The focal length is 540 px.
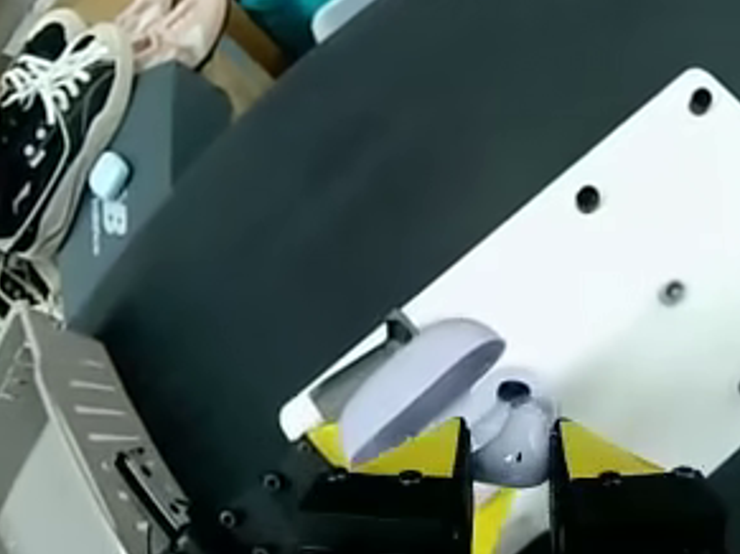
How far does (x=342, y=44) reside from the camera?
1.076ft

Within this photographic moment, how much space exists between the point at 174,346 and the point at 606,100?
30.5cm

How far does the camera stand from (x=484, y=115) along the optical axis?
0.28 metres

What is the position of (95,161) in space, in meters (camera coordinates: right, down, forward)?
(-0.339, -0.125, 0.579)

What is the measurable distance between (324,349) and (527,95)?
17.9cm

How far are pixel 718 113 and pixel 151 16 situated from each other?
801 mm

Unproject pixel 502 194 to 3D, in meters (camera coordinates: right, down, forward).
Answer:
(0.068, -0.043, 0.268)

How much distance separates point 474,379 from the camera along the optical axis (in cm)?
11.6

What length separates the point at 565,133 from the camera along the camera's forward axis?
259 millimetres

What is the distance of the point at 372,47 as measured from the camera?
318 mm

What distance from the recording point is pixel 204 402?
0.32 m

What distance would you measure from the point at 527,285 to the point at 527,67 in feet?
0.41

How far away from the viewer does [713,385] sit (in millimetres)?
205

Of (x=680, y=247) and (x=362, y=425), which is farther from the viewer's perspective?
(x=680, y=247)

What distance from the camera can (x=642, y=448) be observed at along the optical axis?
214 mm

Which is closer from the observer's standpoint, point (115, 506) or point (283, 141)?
point (115, 506)

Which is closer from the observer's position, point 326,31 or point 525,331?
point 525,331
